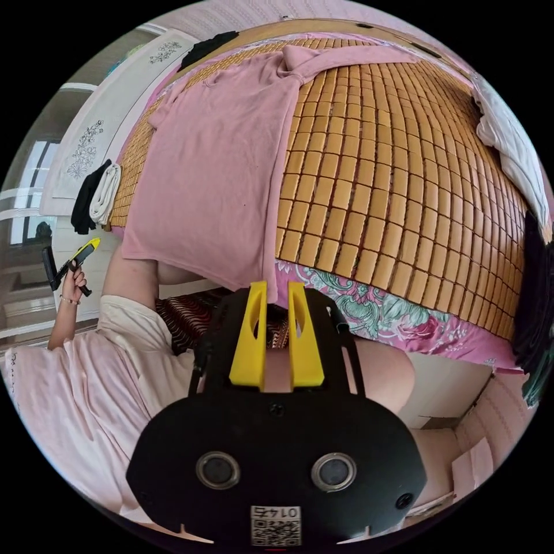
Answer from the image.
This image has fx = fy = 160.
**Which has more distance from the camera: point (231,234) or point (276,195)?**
point (231,234)

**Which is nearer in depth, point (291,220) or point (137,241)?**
point (291,220)

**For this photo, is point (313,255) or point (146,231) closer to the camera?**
point (313,255)

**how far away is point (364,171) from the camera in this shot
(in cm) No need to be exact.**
15 centimetres

